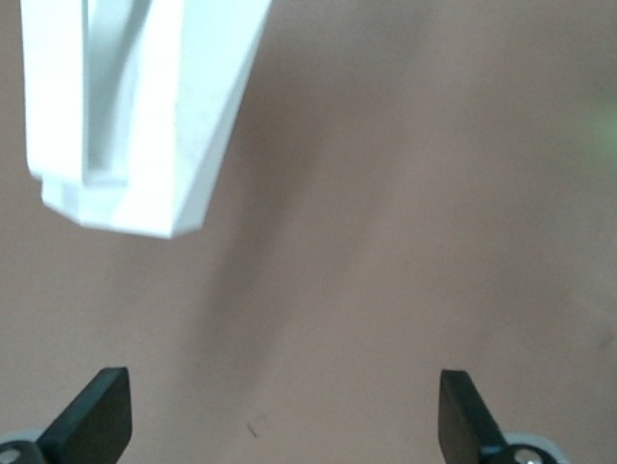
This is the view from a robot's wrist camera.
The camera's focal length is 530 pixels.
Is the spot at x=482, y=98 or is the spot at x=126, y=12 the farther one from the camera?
the spot at x=482, y=98

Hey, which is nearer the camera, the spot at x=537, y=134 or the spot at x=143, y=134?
the spot at x=143, y=134

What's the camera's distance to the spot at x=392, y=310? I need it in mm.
637 mm

